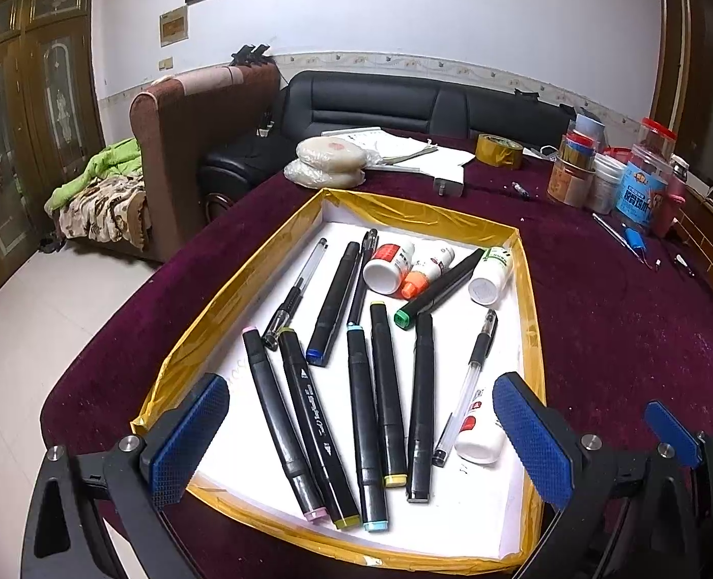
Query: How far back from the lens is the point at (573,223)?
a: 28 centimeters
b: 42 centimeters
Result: b
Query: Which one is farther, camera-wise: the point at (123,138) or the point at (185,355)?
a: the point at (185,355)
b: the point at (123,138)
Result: b
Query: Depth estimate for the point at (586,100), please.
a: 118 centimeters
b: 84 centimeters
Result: a
